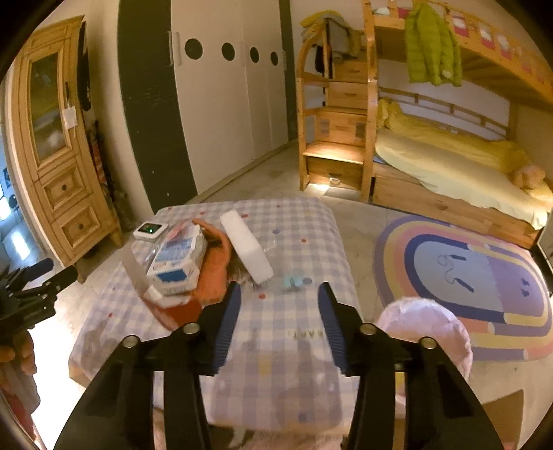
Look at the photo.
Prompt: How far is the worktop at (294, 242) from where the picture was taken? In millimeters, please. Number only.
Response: 387

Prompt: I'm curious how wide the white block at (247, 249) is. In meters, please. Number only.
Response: 0.030

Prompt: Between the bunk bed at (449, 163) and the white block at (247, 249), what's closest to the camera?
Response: white block

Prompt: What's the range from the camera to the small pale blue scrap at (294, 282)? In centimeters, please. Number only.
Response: 31.2

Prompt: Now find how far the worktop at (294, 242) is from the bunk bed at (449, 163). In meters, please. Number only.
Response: 1.334

